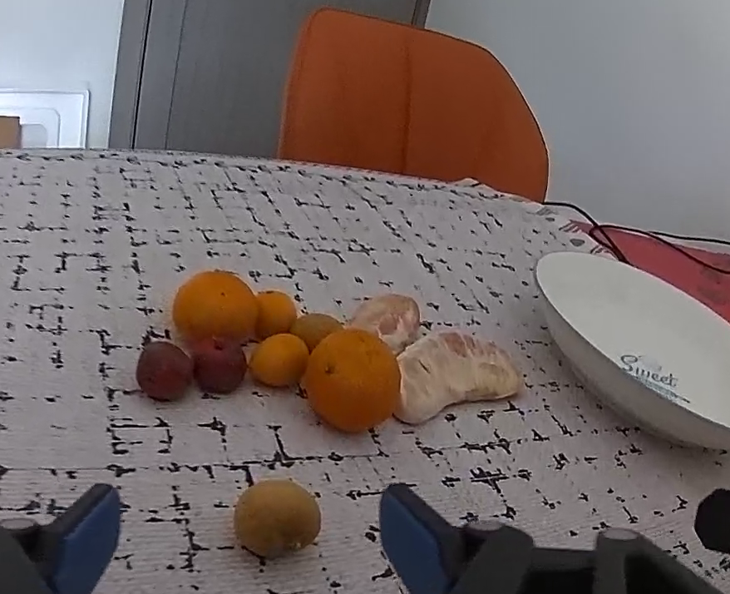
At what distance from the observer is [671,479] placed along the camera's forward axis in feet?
0.968

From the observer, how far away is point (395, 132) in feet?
2.946

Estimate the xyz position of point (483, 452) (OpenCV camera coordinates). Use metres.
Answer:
(0.056, 0.069, 0.274)

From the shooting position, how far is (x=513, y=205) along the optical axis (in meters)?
0.647

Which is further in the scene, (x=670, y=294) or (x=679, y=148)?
(x=679, y=148)

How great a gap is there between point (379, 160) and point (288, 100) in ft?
0.615

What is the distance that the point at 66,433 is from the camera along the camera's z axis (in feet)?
0.690

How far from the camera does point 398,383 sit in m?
0.262

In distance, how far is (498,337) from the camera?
375 mm

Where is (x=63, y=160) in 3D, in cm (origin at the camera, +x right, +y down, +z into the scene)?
(-24.3, -11.7, 45.8)

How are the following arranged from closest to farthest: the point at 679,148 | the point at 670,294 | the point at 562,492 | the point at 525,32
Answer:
the point at 562,492, the point at 670,294, the point at 679,148, the point at 525,32

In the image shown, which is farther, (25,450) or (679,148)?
(679,148)

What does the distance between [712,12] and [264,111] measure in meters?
1.248

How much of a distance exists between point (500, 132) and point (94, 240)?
0.758m

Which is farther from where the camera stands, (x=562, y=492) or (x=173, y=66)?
(x=173, y=66)

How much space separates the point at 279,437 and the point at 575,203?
3.902 feet

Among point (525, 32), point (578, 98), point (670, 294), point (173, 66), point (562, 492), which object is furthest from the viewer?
point (173, 66)

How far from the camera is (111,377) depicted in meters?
0.247

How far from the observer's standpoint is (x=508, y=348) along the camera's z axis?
367mm

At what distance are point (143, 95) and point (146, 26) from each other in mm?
199

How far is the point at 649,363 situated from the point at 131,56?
5.076ft

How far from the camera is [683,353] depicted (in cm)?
42.2

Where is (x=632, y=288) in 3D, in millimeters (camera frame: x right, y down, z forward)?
(209, -10, 451)
